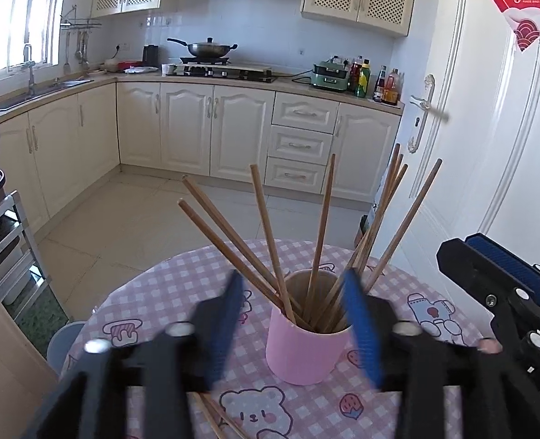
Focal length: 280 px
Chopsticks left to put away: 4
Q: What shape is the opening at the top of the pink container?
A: The opening is round.
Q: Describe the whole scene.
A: A pink cup holding several brown sticks stands on a checkered tablecloth, with more sticks lying on the cloth nearby. Blurry dark gripper parts show at the bottom of the view. Behind the table is a kitchen with white cabinets, a tiled floor, and a wok on a stove.
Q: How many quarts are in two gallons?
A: 8 quarts
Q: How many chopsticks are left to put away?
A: There are 4 chopsticks left to put away.
Q: The surface at 275,324 or the point at pixel 86,23: which one is farther away from the camera?
A: the point at pixel 86,23
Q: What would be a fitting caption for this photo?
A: Chopsticks lean in a pink cup on a checkered tablecloth in a kitchen.
